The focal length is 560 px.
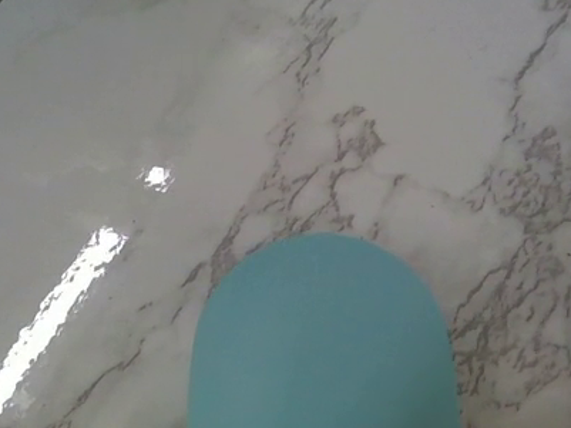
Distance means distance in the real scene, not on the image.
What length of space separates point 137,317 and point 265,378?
0.039 m

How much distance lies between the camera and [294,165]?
4.66 inches

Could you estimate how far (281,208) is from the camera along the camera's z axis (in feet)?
0.378

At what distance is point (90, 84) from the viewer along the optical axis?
122 mm

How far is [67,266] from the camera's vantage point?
109 mm

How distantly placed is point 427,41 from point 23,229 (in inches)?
3.77

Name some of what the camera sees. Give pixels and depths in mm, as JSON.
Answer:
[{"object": "pale teal-blue oval charging case", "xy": [322, 408], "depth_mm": 75}]

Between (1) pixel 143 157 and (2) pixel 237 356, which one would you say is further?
(1) pixel 143 157

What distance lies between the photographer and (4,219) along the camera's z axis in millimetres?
111

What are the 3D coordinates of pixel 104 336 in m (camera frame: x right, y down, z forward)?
(-0.034, 0.023, 0.105)

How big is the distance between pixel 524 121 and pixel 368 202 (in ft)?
0.134

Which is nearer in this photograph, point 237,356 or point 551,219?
point 237,356

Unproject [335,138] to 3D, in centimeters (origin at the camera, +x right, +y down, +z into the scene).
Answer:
(1.1, -1.6, 12.1)

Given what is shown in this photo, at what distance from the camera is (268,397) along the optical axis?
0.248 feet

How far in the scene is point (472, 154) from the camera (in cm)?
12.2

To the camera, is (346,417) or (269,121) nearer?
(346,417)

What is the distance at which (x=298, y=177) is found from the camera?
0.386ft

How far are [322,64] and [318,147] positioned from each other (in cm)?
2.0
